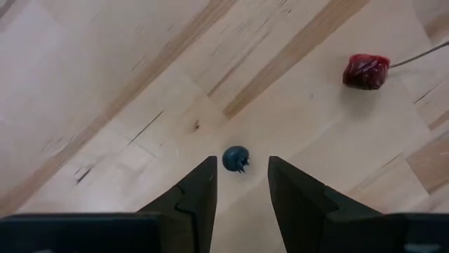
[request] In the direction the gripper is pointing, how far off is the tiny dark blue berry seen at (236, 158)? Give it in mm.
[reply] Approximately 16mm.
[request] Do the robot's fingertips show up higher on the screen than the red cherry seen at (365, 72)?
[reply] No.
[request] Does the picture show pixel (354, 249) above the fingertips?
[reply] No.
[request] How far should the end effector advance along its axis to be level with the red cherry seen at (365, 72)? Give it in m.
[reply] Approximately 0.017m.
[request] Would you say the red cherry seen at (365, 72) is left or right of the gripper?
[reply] Right.
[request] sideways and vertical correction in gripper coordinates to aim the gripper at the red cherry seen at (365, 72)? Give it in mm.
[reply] Right 58mm; up 44mm.
